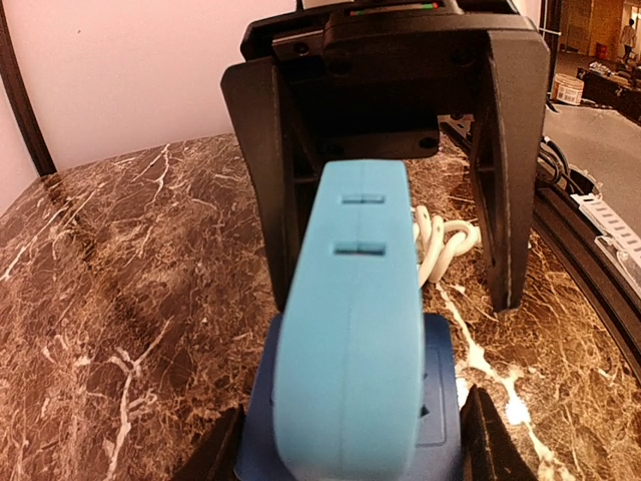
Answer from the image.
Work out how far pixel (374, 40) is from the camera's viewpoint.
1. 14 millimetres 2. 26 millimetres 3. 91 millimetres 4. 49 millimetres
3.
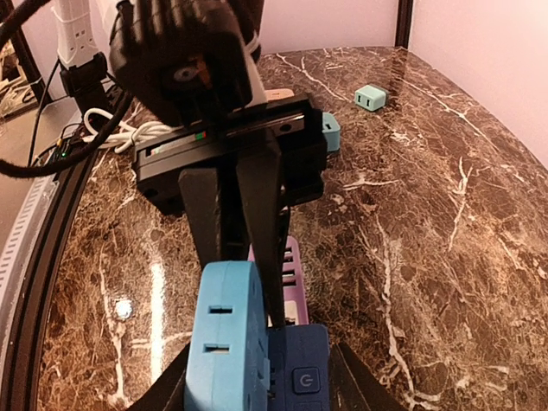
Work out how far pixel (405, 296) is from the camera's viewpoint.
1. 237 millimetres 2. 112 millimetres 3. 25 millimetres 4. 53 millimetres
1.
